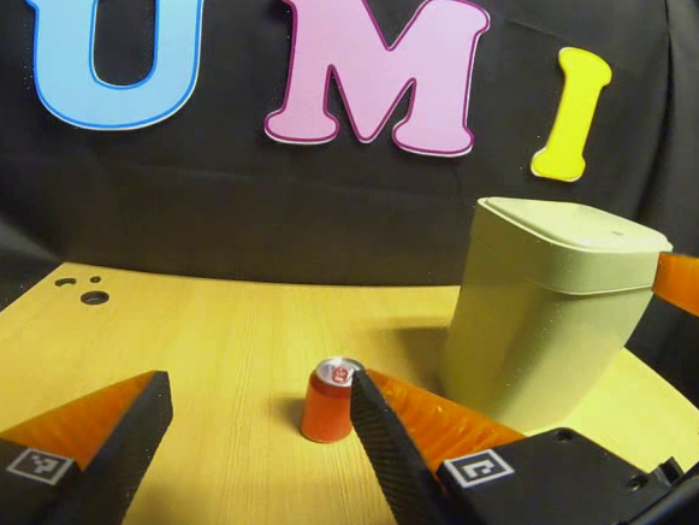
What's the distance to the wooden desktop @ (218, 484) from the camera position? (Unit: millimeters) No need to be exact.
Approximately 310 millimetres.
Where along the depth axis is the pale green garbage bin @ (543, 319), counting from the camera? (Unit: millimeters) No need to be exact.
Approximately 311 millimetres.
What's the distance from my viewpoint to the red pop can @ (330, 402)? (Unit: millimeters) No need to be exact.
Approximately 356 millimetres.
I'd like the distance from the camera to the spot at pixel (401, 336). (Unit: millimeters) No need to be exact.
Approximately 635 millimetres.
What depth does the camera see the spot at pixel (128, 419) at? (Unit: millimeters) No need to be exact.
Approximately 101 millimetres.
